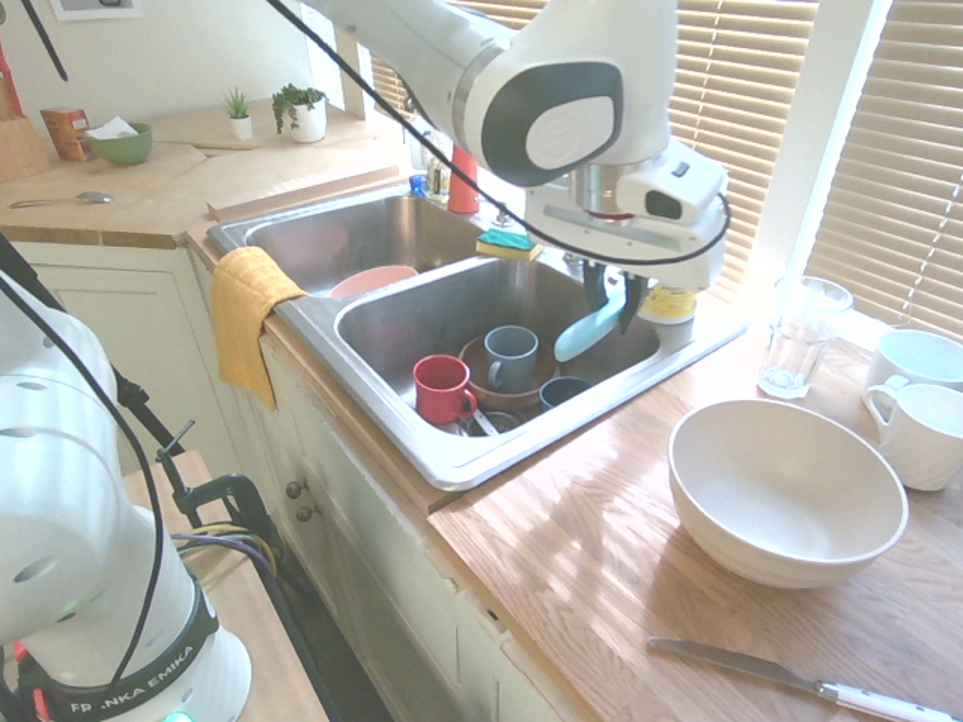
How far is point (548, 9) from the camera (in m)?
0.40
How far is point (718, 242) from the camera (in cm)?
49.1
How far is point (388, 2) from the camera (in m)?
0.42
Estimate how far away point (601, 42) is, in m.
0.40
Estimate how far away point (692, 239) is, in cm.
49.1
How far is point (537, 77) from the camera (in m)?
0.38
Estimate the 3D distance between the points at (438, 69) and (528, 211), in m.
0.18
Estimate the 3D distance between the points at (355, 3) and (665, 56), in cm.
21.9
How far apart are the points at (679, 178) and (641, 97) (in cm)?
7.4
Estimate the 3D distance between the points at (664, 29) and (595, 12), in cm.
5.4
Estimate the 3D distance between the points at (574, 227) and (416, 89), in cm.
19.4
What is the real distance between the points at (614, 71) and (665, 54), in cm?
4.9
